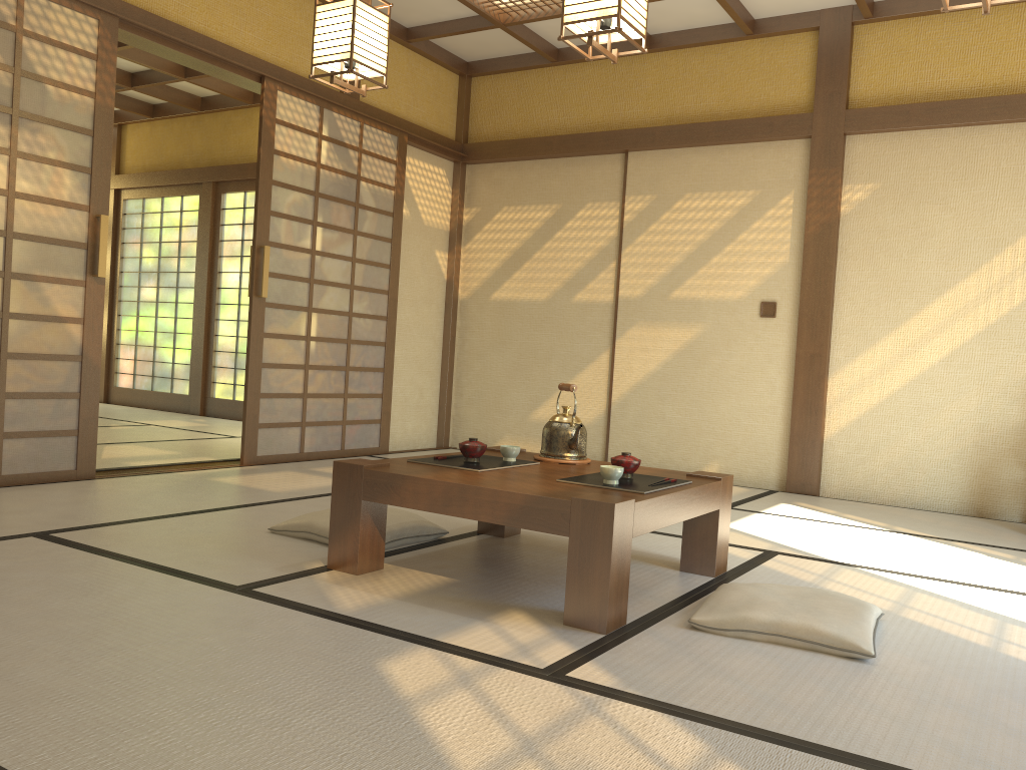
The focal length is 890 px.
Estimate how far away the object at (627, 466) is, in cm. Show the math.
Opposite edges: (614, 455), (635, 472)
Real size ≈ 8.9 cm
Size in the image = sqrt((635 - 614)^2 + (472 - 455)^2) = 27 px
Depth = focal length * real size / size in the image = 890 * 8.9 / 27 = 293.4 cm
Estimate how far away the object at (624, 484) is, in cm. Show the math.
Opposite edges: (558, 480), (691, 482)
Real size ≈ 43.2 cm
Size in the image = sqrt((691 - 558)^2 + (482 - 480)^2) = 133 px
Depth = focal length * real size / size in the image = 890 * 43.2 / 133 = 289.1 cm
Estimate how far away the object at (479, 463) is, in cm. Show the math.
Opposite edges: (409, 462), (536, 462)
Real size ≈ 44.7 cm
Size in the image = 536 - 409 = 127 px
Depth = focal length * real size / size in the image = 890 * 44.7 / 127 = 313.3 cm
